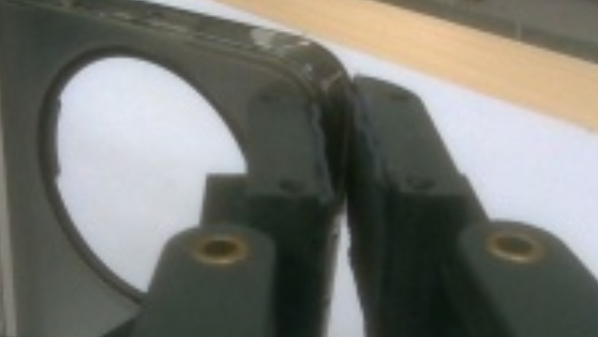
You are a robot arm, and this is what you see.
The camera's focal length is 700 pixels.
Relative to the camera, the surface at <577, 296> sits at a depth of 2.5 inches.
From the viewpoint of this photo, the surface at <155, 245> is 13.3 inches away.
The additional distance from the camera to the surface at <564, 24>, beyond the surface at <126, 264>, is 55.7 inches.
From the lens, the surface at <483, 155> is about 14.6 inches away.
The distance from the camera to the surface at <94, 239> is 13.5 inches.
